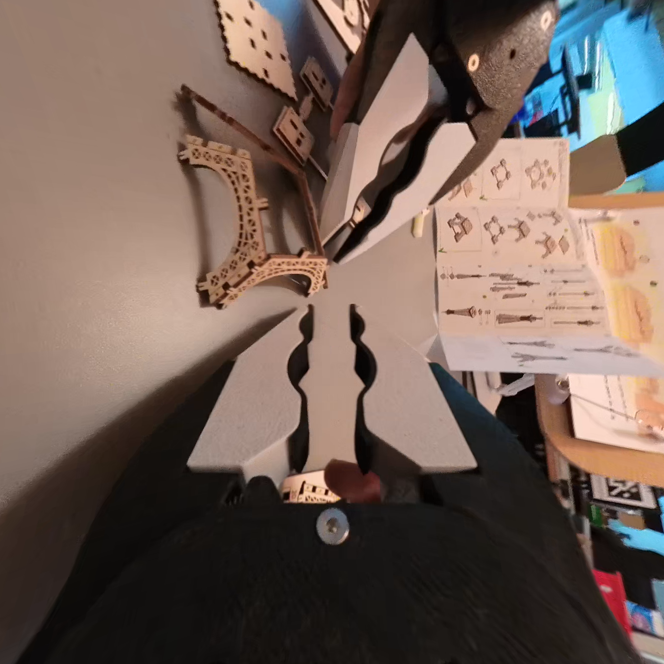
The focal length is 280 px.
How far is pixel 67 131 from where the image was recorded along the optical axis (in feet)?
0.294

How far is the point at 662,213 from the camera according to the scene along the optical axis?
1.095 feet

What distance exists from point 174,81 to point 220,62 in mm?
34

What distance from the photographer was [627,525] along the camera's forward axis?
10.669 feet

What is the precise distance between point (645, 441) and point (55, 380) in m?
0.417

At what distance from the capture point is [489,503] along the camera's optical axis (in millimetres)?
57

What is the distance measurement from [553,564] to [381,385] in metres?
0.050

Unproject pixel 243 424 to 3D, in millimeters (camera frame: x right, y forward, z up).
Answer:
(-23, 72, -24)

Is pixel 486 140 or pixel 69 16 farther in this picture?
pixel 486 140

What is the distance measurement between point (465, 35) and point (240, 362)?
173 mm

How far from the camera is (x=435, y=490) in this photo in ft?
0.195

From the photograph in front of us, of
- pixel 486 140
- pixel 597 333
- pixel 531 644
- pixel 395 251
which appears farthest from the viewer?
pixel 597 333

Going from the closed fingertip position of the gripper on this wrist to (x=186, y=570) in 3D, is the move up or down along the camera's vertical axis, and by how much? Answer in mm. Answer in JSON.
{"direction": "down", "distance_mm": 52}

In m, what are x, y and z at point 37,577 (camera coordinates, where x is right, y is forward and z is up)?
(-0.077, 0.073, -0.065)

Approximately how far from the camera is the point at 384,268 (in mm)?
240

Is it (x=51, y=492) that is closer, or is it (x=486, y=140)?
(x=51, y=492)

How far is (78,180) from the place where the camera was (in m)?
0.090

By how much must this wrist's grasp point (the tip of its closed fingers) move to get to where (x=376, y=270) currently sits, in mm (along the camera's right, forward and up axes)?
(36, 76, 36)

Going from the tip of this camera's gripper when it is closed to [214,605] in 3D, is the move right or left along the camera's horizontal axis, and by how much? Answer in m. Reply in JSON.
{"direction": "left", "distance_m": 0.017}

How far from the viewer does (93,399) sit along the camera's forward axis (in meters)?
0.086

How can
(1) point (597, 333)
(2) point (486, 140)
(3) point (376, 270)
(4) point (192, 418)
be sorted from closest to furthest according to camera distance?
(4) point (192, 418)
(2) point (486, 140)
(3) point (376, 270)
(1) point (597, 333)

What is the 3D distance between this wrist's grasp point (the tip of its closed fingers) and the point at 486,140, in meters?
0.130

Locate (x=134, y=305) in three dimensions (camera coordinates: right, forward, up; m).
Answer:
(-0.069, 0.098, 0.009)

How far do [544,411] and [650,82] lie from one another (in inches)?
282.92

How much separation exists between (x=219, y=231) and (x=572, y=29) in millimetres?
7508

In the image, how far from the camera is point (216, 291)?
0.112 meters

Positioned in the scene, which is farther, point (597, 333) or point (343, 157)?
point (597, 333)
